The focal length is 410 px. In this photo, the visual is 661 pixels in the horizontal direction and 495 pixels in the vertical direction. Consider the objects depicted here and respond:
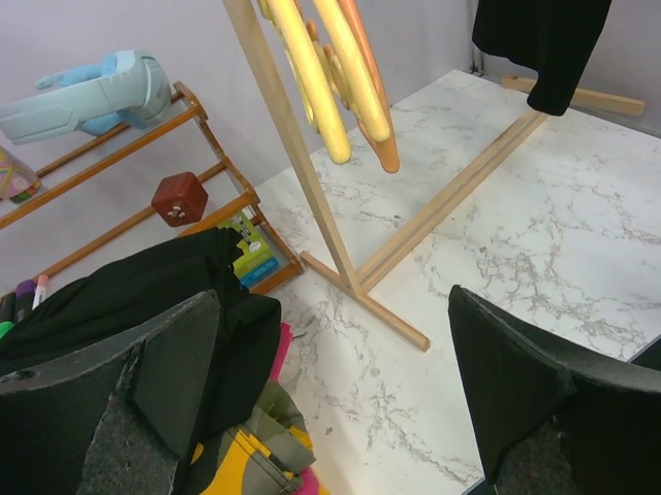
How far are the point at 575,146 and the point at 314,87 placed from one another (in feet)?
2.190

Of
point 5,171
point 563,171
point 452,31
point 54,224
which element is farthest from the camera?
point 452,31

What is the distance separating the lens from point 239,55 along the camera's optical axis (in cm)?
74.8

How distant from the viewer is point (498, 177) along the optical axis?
0.700 meters

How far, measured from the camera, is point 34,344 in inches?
13.99

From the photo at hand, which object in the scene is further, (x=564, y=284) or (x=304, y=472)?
(x=564, y=284)

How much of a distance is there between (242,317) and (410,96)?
779mm

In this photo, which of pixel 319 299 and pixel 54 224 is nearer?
pixel 319 299

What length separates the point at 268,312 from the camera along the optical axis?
0.434m

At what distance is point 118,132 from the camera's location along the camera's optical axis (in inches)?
22.56

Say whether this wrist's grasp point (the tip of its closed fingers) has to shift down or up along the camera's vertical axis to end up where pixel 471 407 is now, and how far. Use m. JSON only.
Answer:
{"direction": "down", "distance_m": 0.031}

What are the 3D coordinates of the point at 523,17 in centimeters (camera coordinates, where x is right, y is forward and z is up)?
(25.9, 55.2, 32.2)

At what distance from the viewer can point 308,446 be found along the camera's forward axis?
0.401m

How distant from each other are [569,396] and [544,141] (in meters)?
0.767

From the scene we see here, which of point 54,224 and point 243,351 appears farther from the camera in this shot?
point 54,224

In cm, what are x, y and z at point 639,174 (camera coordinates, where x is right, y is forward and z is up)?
(46.8, 61.4, 11.5)

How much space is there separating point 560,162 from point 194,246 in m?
0.604

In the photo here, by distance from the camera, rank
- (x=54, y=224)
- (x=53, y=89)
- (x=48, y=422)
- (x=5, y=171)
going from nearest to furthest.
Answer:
(x=48, y=422)
(x=5, y=171)
(x=53, y=89)
(x=54, y=224)

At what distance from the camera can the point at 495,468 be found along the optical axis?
0.350ft

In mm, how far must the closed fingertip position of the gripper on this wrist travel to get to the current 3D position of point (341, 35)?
149

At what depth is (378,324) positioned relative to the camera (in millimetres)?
580

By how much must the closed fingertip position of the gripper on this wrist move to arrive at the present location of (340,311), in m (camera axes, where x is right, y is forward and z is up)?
(0.008, 0.466, -0.076)

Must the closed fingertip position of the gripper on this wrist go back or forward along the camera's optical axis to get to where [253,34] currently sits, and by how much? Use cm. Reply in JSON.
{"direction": "forward", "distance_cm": 17.1}

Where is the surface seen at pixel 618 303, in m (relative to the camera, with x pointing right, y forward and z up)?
(0.351, 0.496, -0.067)

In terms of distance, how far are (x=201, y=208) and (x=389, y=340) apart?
339mm

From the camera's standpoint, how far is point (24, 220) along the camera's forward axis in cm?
75.0

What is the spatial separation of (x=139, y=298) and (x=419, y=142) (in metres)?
0.645
